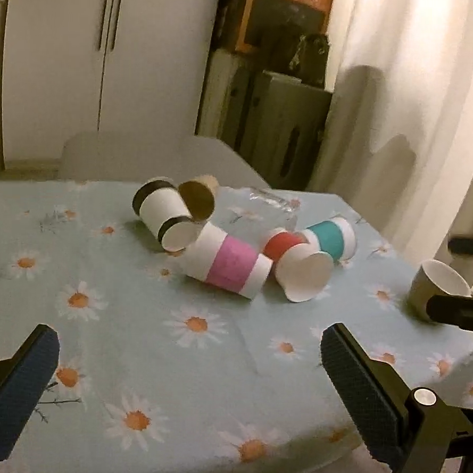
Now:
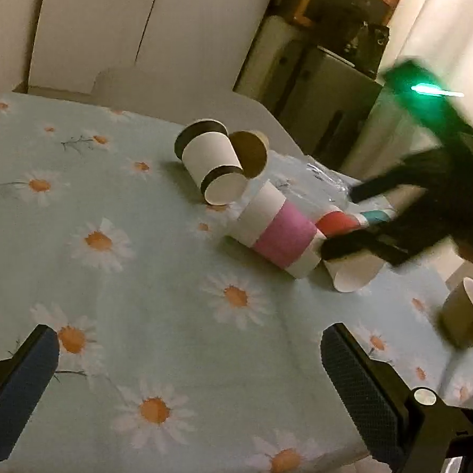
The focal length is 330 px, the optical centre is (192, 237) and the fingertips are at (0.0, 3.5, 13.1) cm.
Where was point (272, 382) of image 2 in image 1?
[234, 387]
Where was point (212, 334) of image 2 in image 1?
[178, 357]
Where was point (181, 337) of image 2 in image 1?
[152, 362]
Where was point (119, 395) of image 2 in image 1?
[108, 411]
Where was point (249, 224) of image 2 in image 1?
[198, 263]
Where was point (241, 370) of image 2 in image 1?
[205, 381]
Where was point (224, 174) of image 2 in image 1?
[174, 224]
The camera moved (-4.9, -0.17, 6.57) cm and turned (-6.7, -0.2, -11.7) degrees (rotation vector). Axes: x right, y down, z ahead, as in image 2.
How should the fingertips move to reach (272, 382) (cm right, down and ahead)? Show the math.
In image 1: (234, 387)
Lens distortion: too large to triangulate
Depth ≈ 23.6 cm
Right of the camera ≈ 6.3 cm
Down from the camera ≈ 11.5 cm
From the fingertips = (right, down, depth) - fingertips = (6.3, 11.5, 23.6) - (0.0, 3.5, 13.1) = (6.3, 8.0, 10.5) cm
Between the fingers? no
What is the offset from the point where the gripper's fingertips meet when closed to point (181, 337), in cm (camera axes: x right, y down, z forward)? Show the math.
In image 1: (152, 362)
Lens distortion: too large to triangulate
Depth ≈ 24.3 cm
Right of the camera ≈ -0.8 cm
Down from the camera ≈ 7.7 cm
From the fingertips = (right, down, depth) - fingertips = (-0.8, 7.7, 24.3) - (0.0, 3.5, 13.1) = (-0.8, 4.2, 11.2) cm
Between the fingers? no
